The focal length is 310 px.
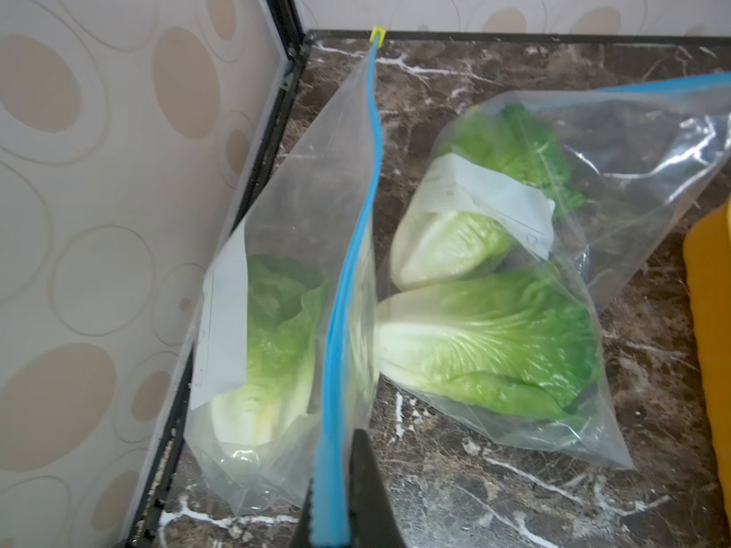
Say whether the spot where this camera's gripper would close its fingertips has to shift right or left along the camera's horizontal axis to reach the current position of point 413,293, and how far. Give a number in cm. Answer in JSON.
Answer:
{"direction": "right", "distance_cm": 4.9}

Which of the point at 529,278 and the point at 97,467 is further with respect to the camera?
the point at 97,467

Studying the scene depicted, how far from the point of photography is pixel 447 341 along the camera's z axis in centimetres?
24.1

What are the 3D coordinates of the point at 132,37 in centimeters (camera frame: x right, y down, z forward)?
(-21.8, -20.7, 27.0)

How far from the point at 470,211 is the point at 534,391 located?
5.25 inches

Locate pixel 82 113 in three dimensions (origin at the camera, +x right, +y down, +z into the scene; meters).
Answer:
(-0.239, -0.127, 0.240)

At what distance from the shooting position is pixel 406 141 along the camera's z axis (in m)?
0.403

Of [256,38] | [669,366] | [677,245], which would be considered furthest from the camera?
[256,38]

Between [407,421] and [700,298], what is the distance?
0.285m

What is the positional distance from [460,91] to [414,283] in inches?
10.81

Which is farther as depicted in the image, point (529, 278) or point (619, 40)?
point (619, 40)

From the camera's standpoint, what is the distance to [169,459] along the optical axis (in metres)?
0.340

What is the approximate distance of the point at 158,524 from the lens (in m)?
0.315

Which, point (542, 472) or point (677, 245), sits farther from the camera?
point (677, 245)

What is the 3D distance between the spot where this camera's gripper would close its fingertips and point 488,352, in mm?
166

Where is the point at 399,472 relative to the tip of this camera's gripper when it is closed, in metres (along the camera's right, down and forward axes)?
(0.039, 0.132, 0.209)

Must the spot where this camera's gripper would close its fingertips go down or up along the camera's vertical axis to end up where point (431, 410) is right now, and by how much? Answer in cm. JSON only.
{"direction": "down", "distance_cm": 7.9}

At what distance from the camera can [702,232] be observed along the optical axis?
301 millimetres

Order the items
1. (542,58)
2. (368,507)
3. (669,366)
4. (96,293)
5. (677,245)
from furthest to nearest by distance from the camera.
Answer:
(542,58)
(677,245)
(669,366)
(96,293)
(368,507)

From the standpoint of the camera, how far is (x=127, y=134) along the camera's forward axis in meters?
0.281

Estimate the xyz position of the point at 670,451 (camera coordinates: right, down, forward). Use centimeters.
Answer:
(26.3, 14.4, 28.7)

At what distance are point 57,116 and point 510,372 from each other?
390 mm

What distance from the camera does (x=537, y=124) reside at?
0.860 ft

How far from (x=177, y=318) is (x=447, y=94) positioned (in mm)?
450

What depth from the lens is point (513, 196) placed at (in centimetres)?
25.9

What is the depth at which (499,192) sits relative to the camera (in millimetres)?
261

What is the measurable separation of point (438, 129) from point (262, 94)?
0.947ft
